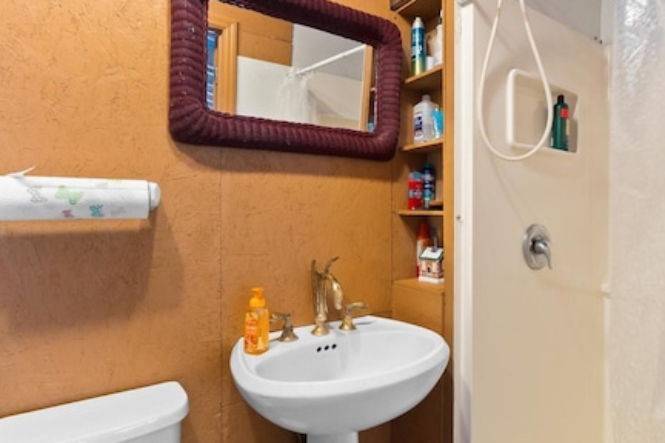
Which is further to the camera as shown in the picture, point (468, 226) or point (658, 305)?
point (468, 226)

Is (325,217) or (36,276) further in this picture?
(325,217)

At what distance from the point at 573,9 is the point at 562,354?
1.24 meters

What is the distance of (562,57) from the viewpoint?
1.37m

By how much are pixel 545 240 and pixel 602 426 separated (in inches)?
34.6

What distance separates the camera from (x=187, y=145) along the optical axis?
1.15 m

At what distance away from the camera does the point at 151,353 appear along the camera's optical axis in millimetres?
1135

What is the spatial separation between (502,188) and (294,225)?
631 mm

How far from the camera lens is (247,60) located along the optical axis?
121cm

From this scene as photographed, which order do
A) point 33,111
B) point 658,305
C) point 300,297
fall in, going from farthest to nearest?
1. point 300,297
2. point 33,111
3. point 658,305

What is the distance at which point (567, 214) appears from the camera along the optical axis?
1404 mm

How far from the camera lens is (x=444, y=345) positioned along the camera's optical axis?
3.50ft

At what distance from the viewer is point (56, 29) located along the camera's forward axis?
1.03 meters

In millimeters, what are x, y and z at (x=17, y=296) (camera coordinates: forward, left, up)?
(1012, 660, -158)

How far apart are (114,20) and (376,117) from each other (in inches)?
28.7

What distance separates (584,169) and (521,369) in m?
0.74

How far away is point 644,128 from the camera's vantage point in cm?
77

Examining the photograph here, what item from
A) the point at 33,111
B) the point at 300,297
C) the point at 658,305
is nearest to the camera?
the point at 658,305

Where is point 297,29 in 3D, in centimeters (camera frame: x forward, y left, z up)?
(128, 9, 56)

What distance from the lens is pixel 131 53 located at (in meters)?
1.09

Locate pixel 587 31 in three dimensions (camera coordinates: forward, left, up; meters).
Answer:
(1.50, -0.96, 0.72)

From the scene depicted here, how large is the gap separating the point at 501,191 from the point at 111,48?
1.08 meters
